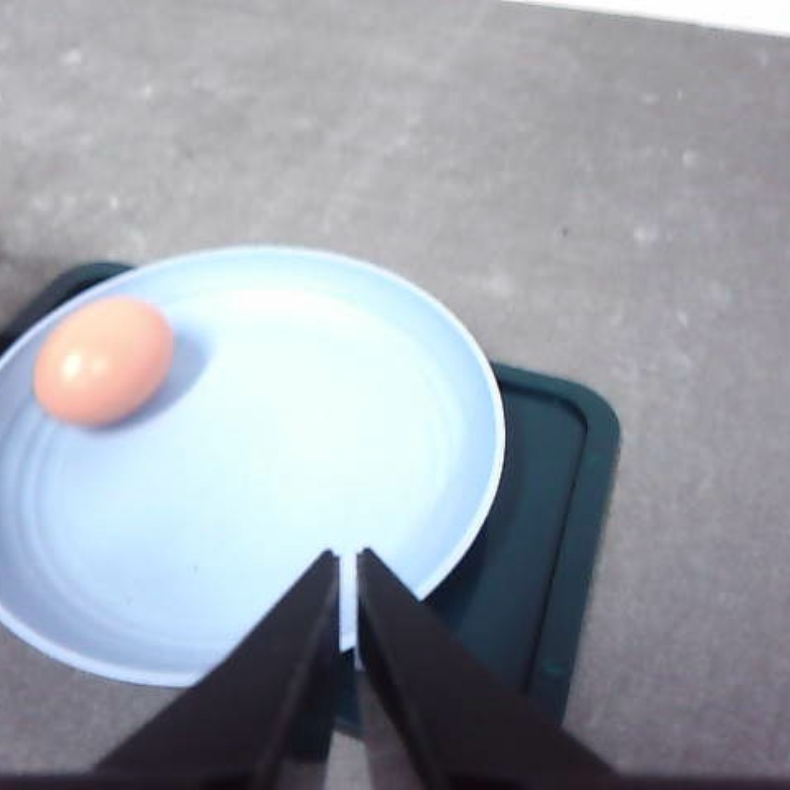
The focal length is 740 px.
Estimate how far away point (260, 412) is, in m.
0.30
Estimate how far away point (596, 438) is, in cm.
29.2
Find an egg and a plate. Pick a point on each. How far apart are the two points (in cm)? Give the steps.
Egg: at (106, 357), depth ≈ 28.0 cm
Plate: at (325, 415), depth ≈ 30.0 cm
Difference in the image plane ≈ 8.5 cm
Depth difference = 30.0 - 28.0 = 2.0 cm
Total distance = √(difference in the image plane² + depth difference²) = √(8.5² + 2.0²) = 8.7 cm
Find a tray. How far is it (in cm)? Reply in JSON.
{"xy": [512, 601], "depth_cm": 25.1}
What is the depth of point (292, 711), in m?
0.07
